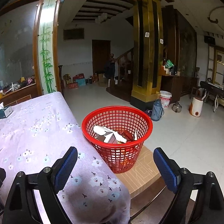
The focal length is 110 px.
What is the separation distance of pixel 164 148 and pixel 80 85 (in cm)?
395.6

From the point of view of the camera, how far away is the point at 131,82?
2.882 m

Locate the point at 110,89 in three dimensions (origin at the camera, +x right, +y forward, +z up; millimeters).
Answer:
(-59, 3319, 726)

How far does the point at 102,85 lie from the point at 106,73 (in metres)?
0.660

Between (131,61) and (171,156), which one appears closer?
(171,156)

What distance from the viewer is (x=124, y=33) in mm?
4338

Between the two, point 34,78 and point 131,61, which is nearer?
point 34,78

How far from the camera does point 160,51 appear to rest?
1.667 meters

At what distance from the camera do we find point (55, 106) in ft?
1.687

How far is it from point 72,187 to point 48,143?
6.50 inches

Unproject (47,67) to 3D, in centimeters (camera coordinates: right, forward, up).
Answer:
(-82.3, 109.5, 59.2)

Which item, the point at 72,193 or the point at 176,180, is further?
the point at 72,193

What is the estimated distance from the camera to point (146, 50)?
5.206ft

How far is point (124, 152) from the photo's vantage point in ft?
0.829

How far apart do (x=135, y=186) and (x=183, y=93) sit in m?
3.734

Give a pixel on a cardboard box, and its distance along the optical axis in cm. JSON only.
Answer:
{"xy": [141, 174], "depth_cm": 32.6}

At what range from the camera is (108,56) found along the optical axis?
4.706m

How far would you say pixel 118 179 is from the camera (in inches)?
6.91
